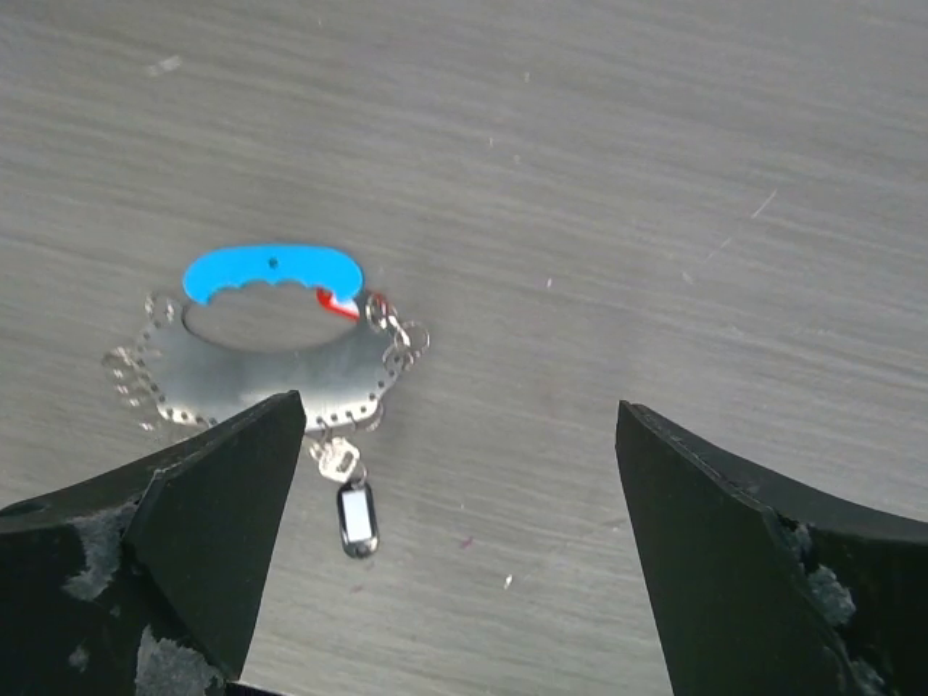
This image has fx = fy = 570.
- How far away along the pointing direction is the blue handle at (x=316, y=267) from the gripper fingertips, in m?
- 0.196 metres.
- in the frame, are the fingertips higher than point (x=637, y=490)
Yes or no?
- Yes.
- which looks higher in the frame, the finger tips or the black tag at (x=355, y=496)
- The finger tips.
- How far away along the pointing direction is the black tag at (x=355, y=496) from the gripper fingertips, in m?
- 0.073 metres.
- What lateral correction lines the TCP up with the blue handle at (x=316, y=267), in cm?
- Left: 9.6 centimetres.
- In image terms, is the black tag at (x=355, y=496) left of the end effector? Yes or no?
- Yes.
